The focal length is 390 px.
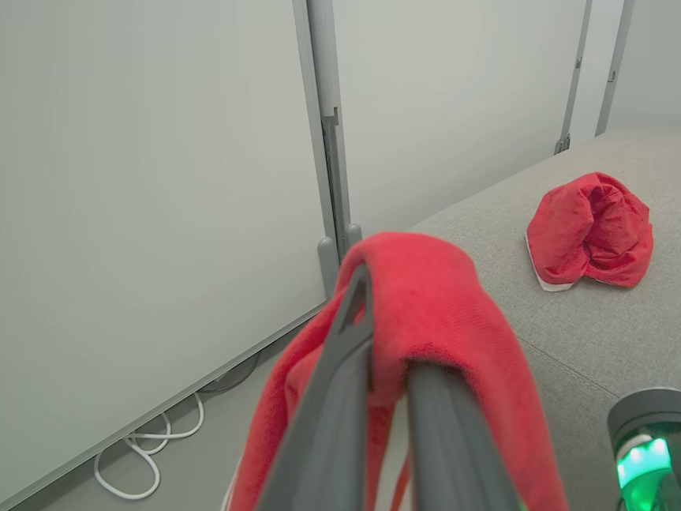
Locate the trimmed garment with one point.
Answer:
(589, 231)

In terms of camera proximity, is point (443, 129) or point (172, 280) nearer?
point (172, 280)

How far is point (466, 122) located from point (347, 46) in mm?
432

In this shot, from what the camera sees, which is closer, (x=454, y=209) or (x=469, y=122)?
(x=454, y=209)

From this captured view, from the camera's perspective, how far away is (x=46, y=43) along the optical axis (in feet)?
1.521

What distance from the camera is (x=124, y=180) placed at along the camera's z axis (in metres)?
0.567

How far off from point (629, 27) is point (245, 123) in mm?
1252

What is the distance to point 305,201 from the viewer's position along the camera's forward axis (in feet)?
2.526

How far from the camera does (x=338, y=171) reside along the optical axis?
0.794 m

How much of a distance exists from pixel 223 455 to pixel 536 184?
748mm

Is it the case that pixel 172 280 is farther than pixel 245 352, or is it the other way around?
pixel 245 352

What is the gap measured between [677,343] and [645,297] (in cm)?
6.6

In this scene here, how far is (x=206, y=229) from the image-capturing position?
66.7 centimetres

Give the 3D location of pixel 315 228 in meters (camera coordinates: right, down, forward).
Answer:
(-0.050, -0.056, 0.812)

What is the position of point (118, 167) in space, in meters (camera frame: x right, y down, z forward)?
(-0.297, -0.119, 0.558)

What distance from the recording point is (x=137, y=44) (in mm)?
516

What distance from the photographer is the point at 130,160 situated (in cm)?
56.3

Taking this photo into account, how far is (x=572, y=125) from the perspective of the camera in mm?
1353
